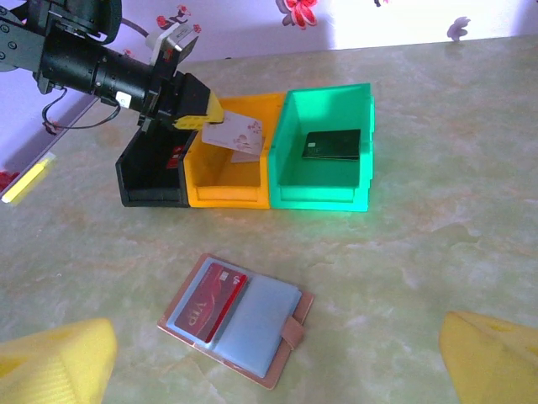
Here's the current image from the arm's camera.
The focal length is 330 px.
What is the depth gap between the gripper fingertips and the dark card @ <339, 145>, along the approach direction only (centimetres)? Digits only. 41.2
Figure out the distance from the fingertips to the red card @ <200, 317>. Report lengths in centimetres. Digits only. 30.5
How much more forward travel do the fingers need to be level with the card holder @ <262, 330> (centimetres)? Digits only. 18.4
hmm, the card holder @ <262, 330>... left of my hand or right? left
